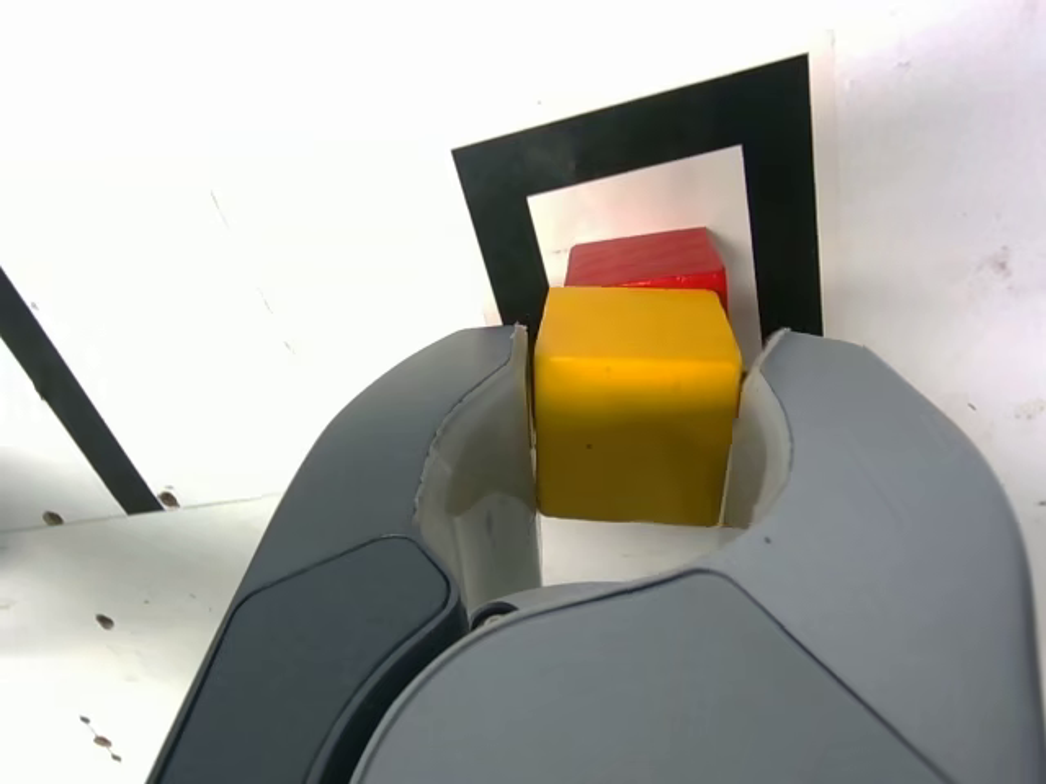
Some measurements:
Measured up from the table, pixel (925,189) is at 0 in.
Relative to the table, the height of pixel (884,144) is 0 in.
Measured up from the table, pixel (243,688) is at 6 in.
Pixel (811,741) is 6 in above the table.
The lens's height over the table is 8 in.
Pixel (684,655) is 6 in above the table.
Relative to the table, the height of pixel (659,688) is 6 in.
